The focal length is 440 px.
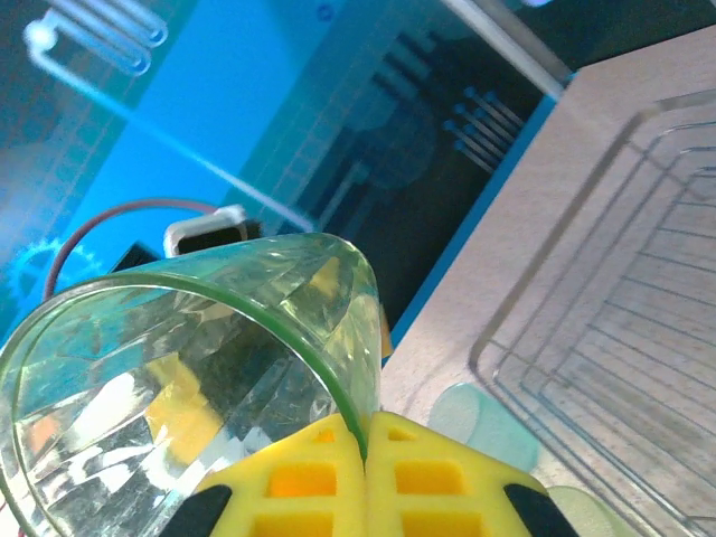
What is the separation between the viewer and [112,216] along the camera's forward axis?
739 millimetres

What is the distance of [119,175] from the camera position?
72.6 centimetres

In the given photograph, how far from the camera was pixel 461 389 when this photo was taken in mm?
449

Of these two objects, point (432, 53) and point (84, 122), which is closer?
point (84, 122)

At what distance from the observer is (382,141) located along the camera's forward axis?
81.6 cm

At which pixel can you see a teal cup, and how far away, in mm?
(474, 421), 410 mm

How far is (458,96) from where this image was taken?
2.724 feet

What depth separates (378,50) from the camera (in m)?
0.779

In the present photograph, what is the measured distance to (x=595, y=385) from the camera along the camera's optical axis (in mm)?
435

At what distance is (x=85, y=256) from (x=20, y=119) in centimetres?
23.0

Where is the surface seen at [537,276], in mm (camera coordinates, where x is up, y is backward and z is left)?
(-5, -595, -242)

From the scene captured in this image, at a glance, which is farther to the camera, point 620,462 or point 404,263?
point 404,263

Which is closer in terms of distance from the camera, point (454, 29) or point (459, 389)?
point (459, 389)

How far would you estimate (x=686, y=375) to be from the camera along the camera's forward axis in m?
0.368

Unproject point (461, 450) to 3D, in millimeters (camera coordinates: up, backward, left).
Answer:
(-29, -72, -17)

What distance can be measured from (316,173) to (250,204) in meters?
0.131

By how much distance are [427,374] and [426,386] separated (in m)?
0.022
